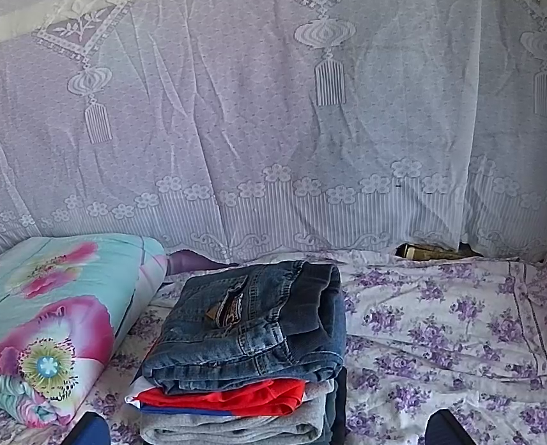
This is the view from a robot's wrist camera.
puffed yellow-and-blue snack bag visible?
No.

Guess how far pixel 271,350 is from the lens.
38.9 cm.

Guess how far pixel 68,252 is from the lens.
72.9 cm.

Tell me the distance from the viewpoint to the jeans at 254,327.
39.0 cm.

